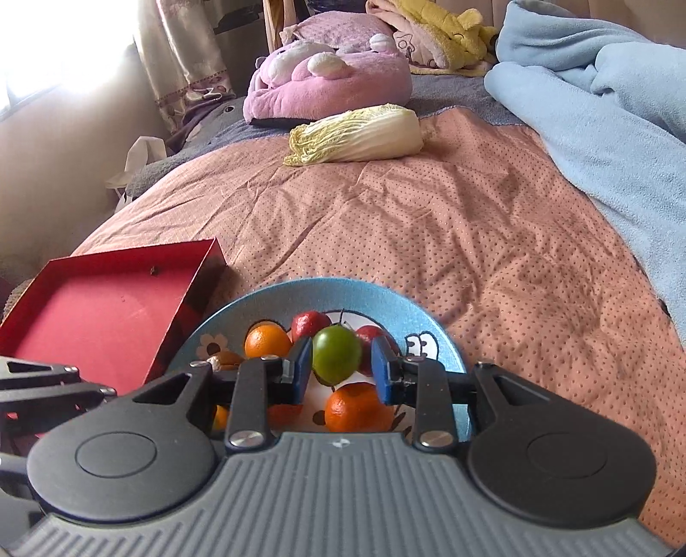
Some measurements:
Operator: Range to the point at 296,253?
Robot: Approx. 313 millimetres
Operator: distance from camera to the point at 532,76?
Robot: Approx. 378 millimetres
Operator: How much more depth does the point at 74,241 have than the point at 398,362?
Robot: Approx. 750 millimetres
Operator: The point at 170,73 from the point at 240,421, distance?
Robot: Approx. 1745 millimetres
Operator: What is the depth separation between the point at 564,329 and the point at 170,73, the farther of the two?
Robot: Approx. 1032 millimetres
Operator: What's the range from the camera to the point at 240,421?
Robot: Approx. 62 millimetres
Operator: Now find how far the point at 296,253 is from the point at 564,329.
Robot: Approx. 245 millimetres
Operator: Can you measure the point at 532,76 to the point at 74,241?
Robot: Approx. 1374 millimetres
